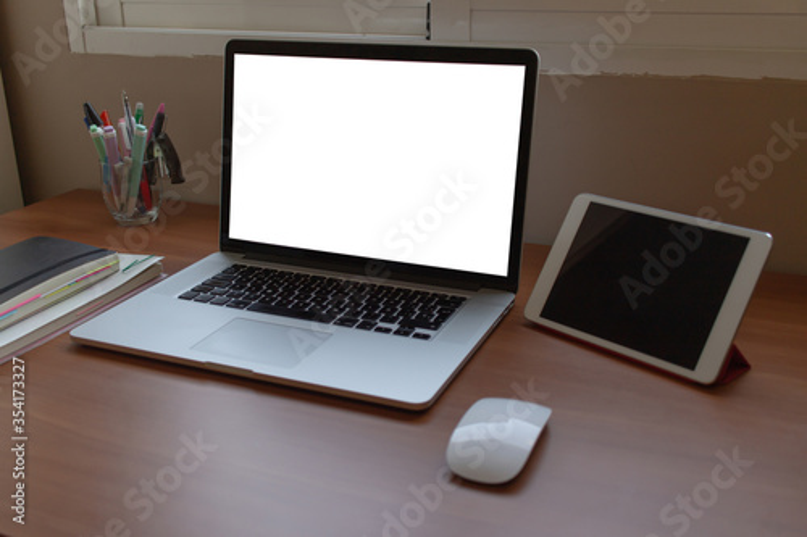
Does the gap between the lens and the tablet exceed 400 mm? Return a boolean.
true

What's the z-distance of the tablet case from the camera, in mm? Answer in a sentence.
The range from the camera to the tablet case is 992 mm.

The tablet case at pixel (723, 378) from the laptop keyboard at pixel (328, 300), distance, in mm? Answer in a sentence.
distance from the tablet case at pixel (723, 378) to the laptop keyboard at pixel (328, 300) is roughly 368 mm

Distance of the laptop keyboard from the lens, in mm? Answer in a sentence.
Relative to the camera, the laptop keyboard sits at a depth of 1120 mm.

